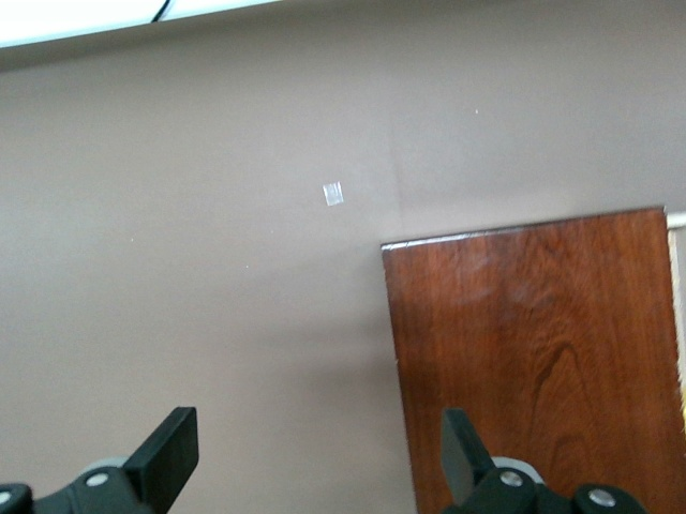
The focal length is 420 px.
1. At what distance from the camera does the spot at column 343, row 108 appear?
582mm
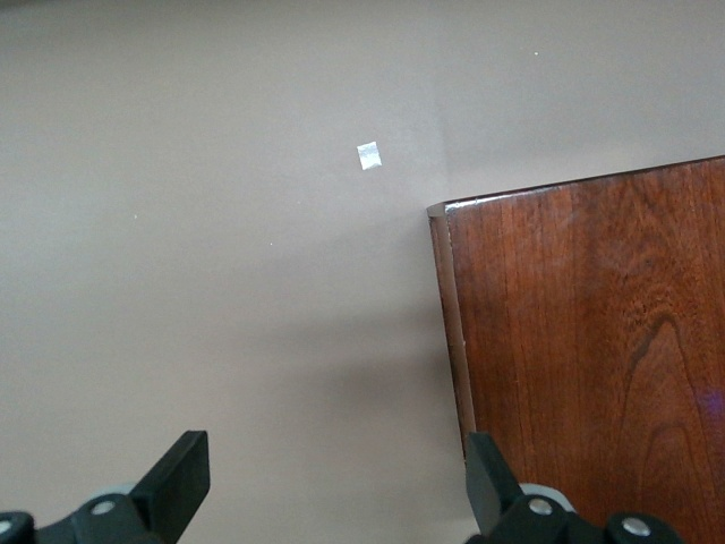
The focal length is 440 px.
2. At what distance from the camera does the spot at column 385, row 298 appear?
557mm
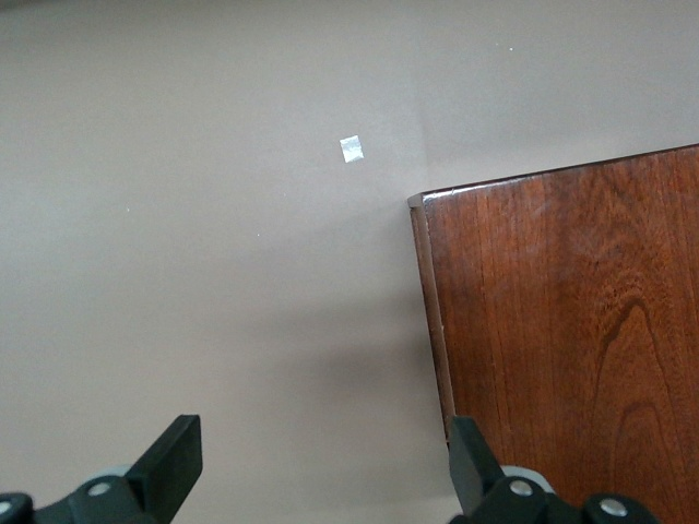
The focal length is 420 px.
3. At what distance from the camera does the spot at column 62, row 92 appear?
551mm
